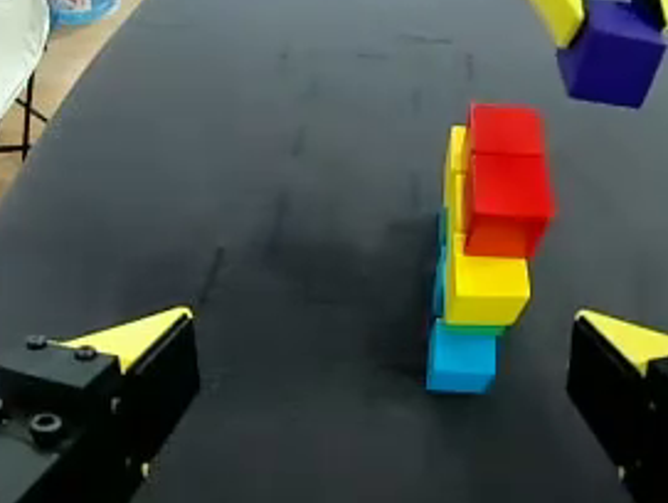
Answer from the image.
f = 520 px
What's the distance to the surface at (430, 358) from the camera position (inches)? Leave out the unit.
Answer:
10.4
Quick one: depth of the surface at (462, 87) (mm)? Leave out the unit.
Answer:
404
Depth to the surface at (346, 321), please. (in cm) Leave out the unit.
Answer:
29.5
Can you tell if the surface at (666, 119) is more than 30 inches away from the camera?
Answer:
no
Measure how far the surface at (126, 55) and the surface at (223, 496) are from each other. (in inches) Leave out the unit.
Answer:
15.2
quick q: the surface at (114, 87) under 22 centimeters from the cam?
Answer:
no
